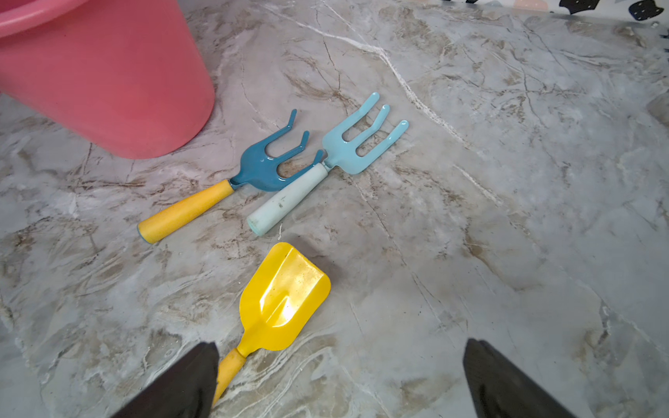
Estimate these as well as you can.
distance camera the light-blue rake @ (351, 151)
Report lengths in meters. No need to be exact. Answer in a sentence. Measured from the camera, the light-blue rake @ (351, 151) is 0.32 m away.
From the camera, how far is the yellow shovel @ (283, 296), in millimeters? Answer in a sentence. The range from the camera to the yellow shovel @ (283, 296) is 266 mm.
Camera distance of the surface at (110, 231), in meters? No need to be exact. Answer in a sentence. In this image, the depth of the surface at (110, 231) is roughly 0.31 m.
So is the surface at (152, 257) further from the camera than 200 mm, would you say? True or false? true
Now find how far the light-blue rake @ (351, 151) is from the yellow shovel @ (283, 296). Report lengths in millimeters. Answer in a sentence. The segment joining the yellow shovel @ (283, 296) and the light-blue rake @ (351, 151) has a length of 174 mm.
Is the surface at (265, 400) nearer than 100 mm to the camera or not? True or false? false
